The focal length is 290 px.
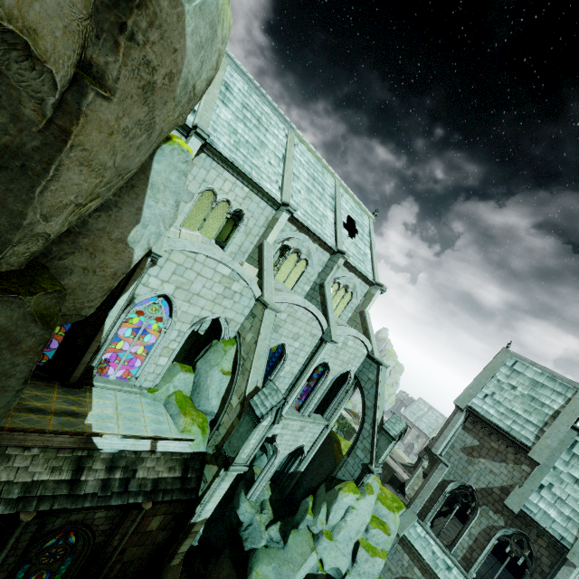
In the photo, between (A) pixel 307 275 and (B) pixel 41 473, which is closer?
(B) pixel 41 473

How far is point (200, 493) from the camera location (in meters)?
12.2

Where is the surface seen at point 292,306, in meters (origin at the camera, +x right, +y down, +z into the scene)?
(0.18, 0.95, 16.52)

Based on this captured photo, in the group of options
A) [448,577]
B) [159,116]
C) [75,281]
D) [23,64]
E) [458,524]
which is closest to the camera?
[23,64]

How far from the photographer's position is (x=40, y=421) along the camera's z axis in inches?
368

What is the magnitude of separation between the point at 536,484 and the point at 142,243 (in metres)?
25.3

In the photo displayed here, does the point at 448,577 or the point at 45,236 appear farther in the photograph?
the point at 448,577

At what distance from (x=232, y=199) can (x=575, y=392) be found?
25.2 meters

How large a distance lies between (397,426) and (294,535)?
9571mm

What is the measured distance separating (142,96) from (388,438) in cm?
2153

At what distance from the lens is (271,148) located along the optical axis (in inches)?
720

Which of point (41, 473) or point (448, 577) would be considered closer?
point (41, 473)

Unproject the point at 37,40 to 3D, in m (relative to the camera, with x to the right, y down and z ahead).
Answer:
(-3.00, -2.96, 3.44)

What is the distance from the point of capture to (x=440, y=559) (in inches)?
740

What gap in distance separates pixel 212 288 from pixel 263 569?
718 inches

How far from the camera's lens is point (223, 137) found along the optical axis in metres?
15.0

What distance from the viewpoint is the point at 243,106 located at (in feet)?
56.4

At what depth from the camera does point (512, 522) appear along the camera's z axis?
1762 cm

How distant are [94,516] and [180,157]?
1209 centimetres

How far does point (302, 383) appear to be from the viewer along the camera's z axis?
1856 cm

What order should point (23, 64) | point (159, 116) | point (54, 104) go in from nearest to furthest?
point (23, 64), point (54, 104), point (159, 116)

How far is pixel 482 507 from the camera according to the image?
18766mm

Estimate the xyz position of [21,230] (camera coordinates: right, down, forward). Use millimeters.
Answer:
(-4159, -919, 4488)
